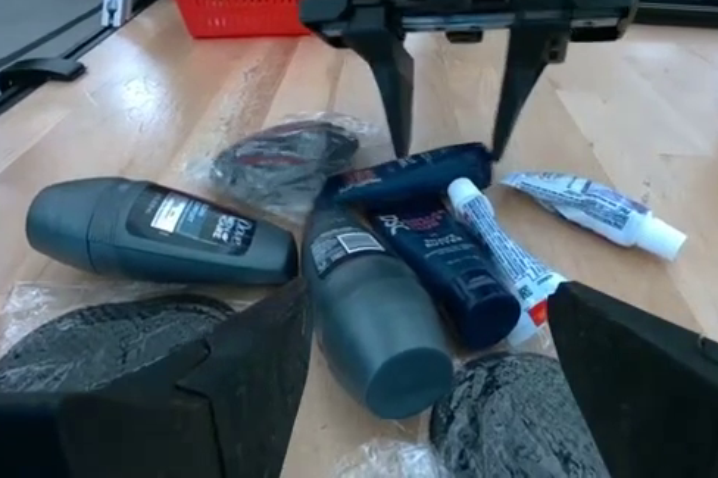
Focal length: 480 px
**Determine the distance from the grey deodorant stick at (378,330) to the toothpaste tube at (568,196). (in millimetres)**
155mm

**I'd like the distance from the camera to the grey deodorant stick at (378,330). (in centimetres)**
15.6cm

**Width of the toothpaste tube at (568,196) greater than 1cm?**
Yes

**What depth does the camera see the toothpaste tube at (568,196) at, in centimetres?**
26.1cm

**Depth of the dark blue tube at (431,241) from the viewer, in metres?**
0.220m

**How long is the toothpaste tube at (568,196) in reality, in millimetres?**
89mm

